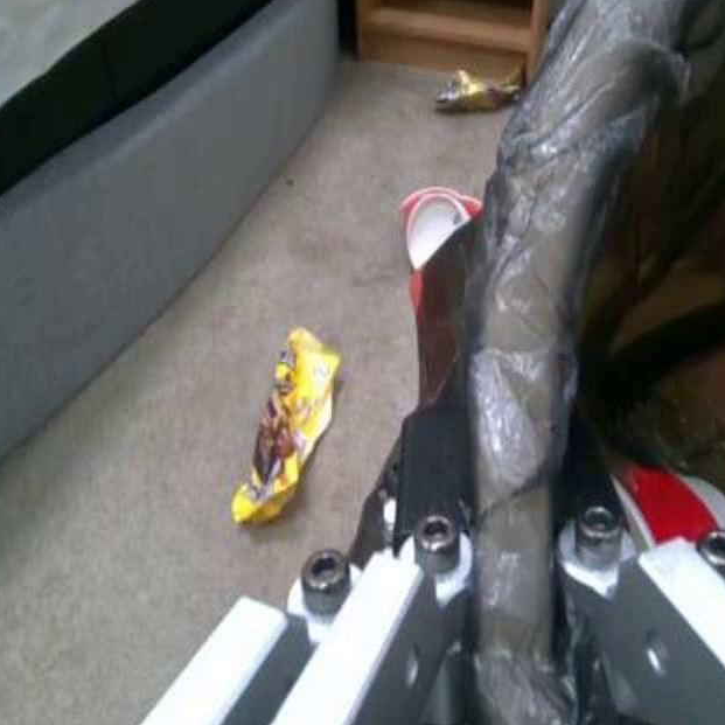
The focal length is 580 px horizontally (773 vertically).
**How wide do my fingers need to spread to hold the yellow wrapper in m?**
0.064 metres.

